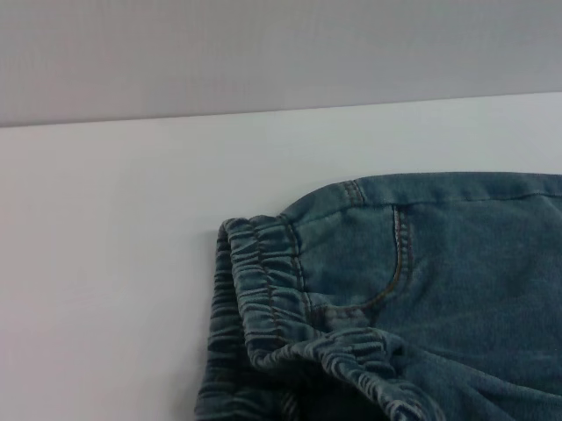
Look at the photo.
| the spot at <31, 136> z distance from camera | 0.462 metres |
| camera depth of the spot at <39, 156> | 0.447 metres |
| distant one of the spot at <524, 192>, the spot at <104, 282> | the spot at <524, 192> |
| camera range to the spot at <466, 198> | 0.443 metres |
